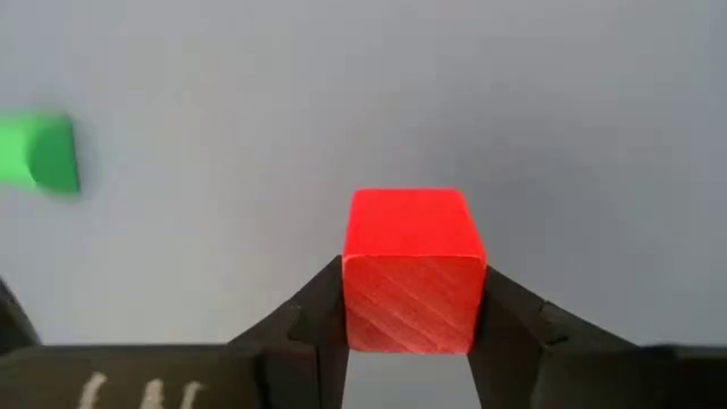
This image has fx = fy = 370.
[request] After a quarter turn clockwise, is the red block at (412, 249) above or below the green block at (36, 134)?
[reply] below
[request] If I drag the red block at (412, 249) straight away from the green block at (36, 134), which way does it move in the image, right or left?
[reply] right
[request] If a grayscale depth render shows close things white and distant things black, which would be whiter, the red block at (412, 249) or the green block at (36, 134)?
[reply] the red block
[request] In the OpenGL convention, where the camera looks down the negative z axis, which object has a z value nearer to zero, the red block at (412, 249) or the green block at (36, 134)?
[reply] the red block
